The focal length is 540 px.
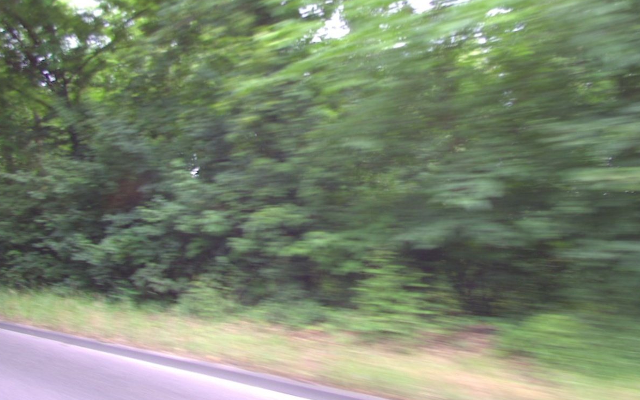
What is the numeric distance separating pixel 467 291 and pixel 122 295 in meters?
7.16

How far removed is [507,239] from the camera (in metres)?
7.45

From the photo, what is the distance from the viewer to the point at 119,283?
1063cm

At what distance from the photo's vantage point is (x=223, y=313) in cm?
857

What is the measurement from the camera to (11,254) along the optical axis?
14198mm

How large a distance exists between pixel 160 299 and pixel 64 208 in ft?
13.1

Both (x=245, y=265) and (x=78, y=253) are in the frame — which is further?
(x=78, y=253)

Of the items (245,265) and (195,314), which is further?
(245,265)

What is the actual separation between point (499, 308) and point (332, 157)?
3.38 m

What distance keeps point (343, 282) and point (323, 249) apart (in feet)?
6.54

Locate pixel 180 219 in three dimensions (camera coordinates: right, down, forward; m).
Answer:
(-2.63, 0.34, 9.95)

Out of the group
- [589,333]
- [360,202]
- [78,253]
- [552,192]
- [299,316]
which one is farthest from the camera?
[78,253]

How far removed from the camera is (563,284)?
22.6 ft

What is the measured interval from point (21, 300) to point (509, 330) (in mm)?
10468

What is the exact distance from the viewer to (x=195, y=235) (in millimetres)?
10741

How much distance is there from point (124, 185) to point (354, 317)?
609 cm

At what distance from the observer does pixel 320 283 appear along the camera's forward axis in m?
8.43

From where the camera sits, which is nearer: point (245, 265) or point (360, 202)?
point (360, 202)

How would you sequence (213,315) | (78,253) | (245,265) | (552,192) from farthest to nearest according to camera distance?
(78,253)
(245,265)
(213,315)
(552,192)

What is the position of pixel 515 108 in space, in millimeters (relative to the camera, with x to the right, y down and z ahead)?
(2768, -1257, 7848)

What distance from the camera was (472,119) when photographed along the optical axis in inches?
339

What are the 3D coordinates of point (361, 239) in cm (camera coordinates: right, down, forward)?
(63, 59, 818)

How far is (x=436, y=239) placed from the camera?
20.8 ft
